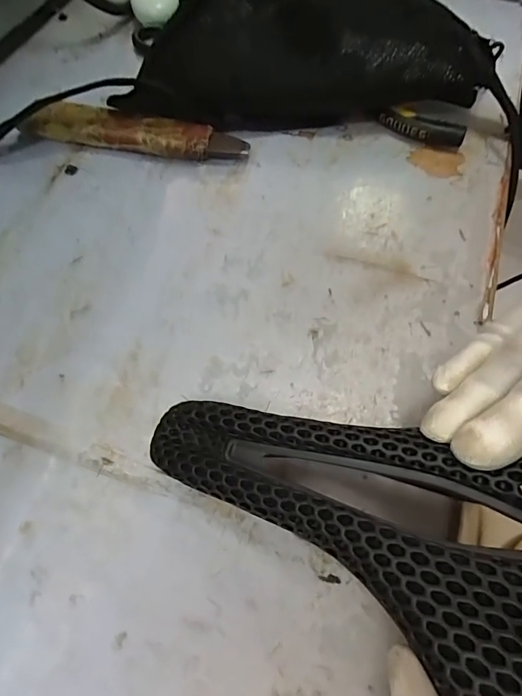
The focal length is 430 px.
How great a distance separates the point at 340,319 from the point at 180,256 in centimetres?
11.8

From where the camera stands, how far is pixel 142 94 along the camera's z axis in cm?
34.4

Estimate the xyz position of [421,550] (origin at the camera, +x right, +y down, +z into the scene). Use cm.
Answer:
(5.8, 7.4, 15.8)

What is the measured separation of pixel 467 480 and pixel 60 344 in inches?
9.36

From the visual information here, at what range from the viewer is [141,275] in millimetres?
294

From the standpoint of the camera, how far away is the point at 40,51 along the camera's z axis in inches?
16.38

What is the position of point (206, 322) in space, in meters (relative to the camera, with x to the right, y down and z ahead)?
(-0.035, -0.017, 0.279)

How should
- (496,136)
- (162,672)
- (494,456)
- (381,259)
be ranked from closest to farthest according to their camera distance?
1. (494,456)
2. (162,672)
3. (381,259)
4. (496,136)

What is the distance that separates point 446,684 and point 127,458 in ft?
0.565

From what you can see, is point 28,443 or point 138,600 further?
point 28,443

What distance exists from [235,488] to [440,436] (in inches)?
3.66

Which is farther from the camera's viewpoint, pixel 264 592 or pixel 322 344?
pixel 322 344

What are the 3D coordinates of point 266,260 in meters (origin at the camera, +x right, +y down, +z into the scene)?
(0.004, -0.061, 0.302)

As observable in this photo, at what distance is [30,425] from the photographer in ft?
0.806

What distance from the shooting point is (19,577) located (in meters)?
0.209

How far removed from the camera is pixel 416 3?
33.9 centimetres

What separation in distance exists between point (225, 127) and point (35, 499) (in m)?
0.309

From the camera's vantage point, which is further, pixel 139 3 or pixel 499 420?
pixel 139 3

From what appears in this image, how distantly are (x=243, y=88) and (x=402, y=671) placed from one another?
386 mm

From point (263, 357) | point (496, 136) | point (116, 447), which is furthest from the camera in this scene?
point (496, 136)

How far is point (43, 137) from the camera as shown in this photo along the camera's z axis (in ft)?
1.160

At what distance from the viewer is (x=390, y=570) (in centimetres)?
15.9

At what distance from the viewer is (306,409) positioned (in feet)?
0.820
